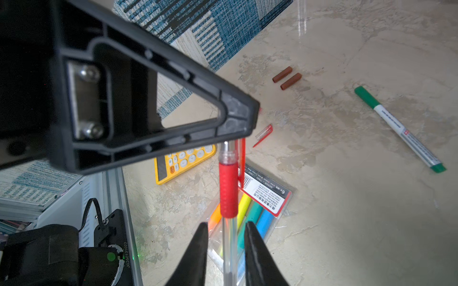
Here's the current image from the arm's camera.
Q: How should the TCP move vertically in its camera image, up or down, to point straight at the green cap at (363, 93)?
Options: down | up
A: up
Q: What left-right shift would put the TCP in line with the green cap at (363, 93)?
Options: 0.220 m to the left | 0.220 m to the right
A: 0.220 m to the right
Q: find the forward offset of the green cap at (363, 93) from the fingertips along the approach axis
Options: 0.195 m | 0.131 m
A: 0.195 m
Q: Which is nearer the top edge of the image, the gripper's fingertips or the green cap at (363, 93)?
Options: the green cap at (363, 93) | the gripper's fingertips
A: the green cap at (363, 93)
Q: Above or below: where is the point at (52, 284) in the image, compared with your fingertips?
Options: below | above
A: below
